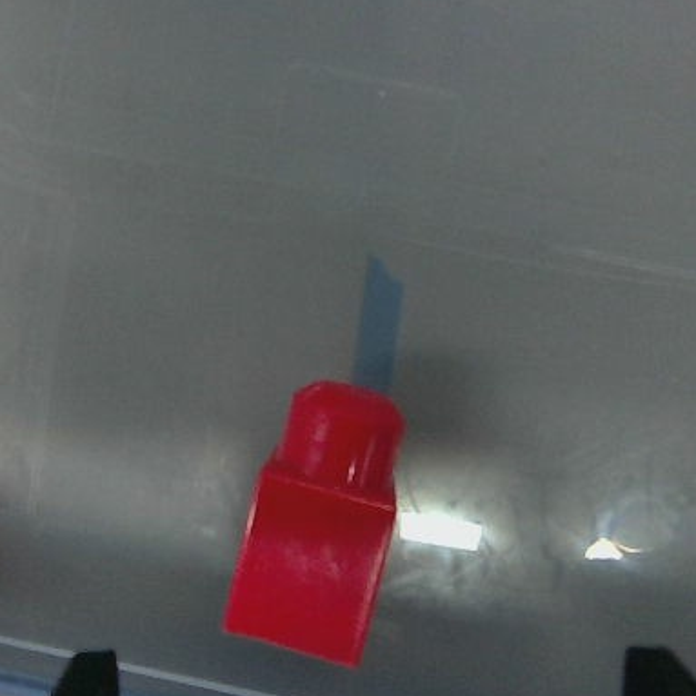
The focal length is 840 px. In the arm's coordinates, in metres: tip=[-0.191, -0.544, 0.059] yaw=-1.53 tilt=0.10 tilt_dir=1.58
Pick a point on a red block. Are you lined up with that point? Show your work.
Red block: pixel (308, 578)
Where the gripper would land: (377, 613)
Error right in the image ~ -0.015 m
Error up in the image ~ 0.008 m
Image right, in the arm's axes = (cos(yaw), sin(yaw)) = (cos(-1.53), sin(-1.53)) = (0.041, -0.999)
Image up, in the arm's axes = (-sin(yaw), cos(yaw)) = (0.999, 0.041)
Move = error right * image right + error up * image up = -0.015 * (0.041, -0.999) + 0.008 * (0.999, 0.041) = (0.007, 0.015) m
New position = tip + move = (-0.191, -0.544) + (0.007, 0.015) = (-0.184, -0.529) m
Length of the move = sqrt(0.007**2 + 0.015**2) = 0.017 m
Lined up (within 0.02 m)? 0.017 < 0.02, so yes
